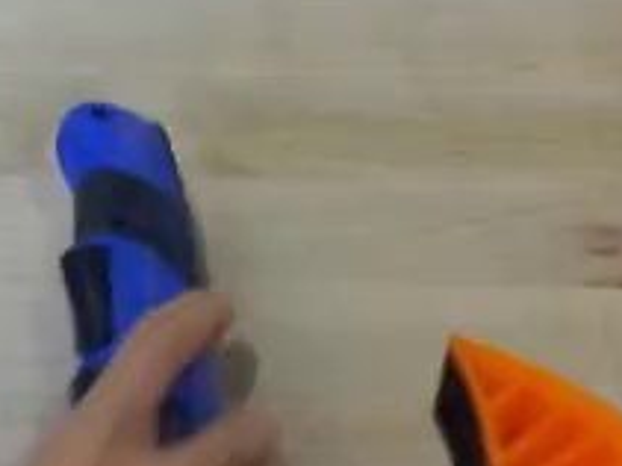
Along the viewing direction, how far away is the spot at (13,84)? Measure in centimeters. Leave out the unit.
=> 38.5
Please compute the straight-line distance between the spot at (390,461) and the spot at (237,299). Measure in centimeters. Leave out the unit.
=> 9.0
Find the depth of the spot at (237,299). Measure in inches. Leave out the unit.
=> 16.1
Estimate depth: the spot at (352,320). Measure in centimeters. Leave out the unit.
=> 42.1
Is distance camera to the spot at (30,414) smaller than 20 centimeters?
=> no
